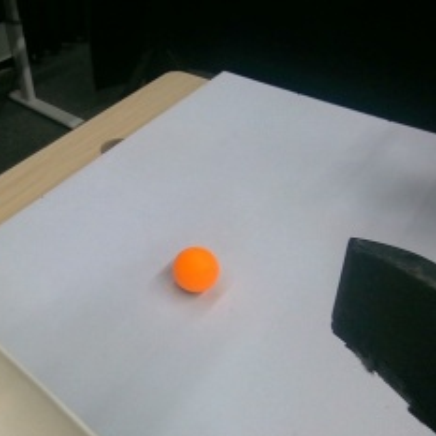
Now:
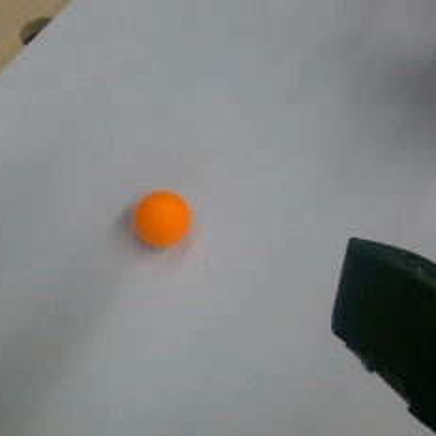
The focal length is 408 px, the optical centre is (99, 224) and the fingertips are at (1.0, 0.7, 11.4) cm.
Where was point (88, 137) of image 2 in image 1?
[142, 214]
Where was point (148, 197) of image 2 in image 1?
[183, 252]
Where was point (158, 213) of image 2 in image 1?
[191, 263]
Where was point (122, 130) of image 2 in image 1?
[169, 211]
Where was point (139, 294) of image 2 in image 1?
[174, 330]
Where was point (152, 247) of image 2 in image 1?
[188, 293]
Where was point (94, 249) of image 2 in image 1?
[139, 292]
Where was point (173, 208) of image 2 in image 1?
[203, 259]
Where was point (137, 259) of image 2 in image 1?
[175, 302]
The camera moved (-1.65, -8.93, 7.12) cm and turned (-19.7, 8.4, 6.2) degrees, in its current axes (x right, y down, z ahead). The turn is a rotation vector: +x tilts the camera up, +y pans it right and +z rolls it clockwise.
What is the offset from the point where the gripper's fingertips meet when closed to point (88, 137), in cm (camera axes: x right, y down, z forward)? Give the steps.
Match in image 1: (142, 214)
Lens distortion: small
Corrected for the turn = (142, 214) rotated by (19.7, -8.4, -6.2) degrees = (73, 65)
Parallax in y = 65 − 137 = -72 px
Pixels from centre = 65 − 224 = -159 px
Depth = (focal length × move down − pixels from centre × move ahead) / parallax = (408 × (-8.93) − (-159) × 7.12) / (-72) = (-3643.44 − (-1132.08)) / (-72) = -2511.36 / (-72) = 34.9 cm
Right of the camera = (x − centre x) × depth / focal length = (88 − 99) × 34.9 / 408 = -0.9 cm
Down from the camera = (y − centre y) × depth / focal length = (137 − 224) × 34.9 / 408 = -7.4 cm
Offset = (right, down, depth) − fingertips = (-0.9, -7.4, 34.9) − (1.0, 0.7, 11.4) = (-1.9, -8.1, 23.5) cm
Between the fingers? no
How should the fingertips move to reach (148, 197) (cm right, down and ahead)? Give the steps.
Match in image 1: (183, 252)
Lens distortion: small
Corrected for the turn = (183, 252) rotated by (19.7, -8.4, -6.2) degrees = (118, 103)
Parallax in y = 103 − 197 = -94 px
Pixels from centre = 103 − 224 = -121 px
Depth = (focal length × move down − pixels from centre × move ahead) / parallax = (408 × (-8.93) − (-121) × 7.12) / (-94) = (-3643.44 − (-861.52)) / (-94) = -2781.92 / (-94) = 29.6 cm
Right of the camera = (x − centre x) × depth / focal length = (148 − 99) × 29.6 / 408 = 3.6 cm
Down from the camera = (y − centre y) × depth / focal length = (197 − 224) × 29.6 / 408 = -2.0 cm
Offset = (right, down, depth) − fingertips = (3.6, -2.0, 29.6) − (1.0, 0.7, 11.4) = (2.6, -2.7, 18.2) cm
Between the fingers? no
